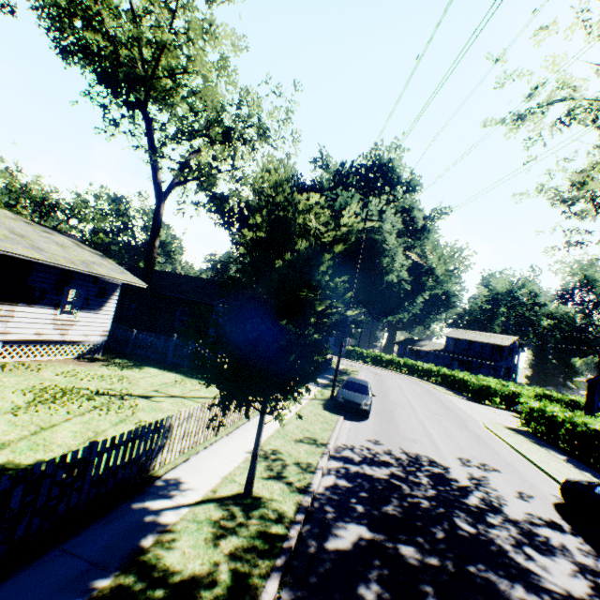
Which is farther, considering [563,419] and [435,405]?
[435,405]

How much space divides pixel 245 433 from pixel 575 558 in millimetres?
9037

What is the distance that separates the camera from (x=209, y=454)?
823 centimetres

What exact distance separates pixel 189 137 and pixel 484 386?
38.1 metres

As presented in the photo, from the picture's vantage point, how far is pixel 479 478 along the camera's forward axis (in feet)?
35.2

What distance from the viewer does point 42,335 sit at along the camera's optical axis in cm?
1382

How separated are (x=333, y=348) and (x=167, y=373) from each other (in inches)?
1932

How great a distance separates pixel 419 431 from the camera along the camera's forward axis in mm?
15328

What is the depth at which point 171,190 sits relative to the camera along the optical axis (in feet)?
74.9

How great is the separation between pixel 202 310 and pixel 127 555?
158 inches

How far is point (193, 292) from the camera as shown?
79.0 ft

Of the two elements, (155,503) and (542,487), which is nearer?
(155,503)

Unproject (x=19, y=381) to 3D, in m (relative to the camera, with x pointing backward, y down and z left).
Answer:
(-10.94, 2.96, 10.24)

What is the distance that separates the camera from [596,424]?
1669cm

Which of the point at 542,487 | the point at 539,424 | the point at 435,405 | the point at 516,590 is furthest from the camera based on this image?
the point at 435,405

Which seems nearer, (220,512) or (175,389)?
(220,512)

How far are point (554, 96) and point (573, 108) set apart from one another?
4.29 ft

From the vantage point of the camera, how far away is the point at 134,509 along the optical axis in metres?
5.55

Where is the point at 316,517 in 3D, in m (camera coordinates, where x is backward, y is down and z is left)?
(-6.60, 4.79, -0.36)

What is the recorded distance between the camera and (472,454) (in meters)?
13.4

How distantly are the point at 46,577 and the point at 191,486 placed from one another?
286cm

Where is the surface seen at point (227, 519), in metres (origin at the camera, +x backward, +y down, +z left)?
(-5.78, 4.23, 1.40)

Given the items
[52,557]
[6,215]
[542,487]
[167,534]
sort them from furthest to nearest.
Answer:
[6,215], [542,487], [167,534], [52,557]
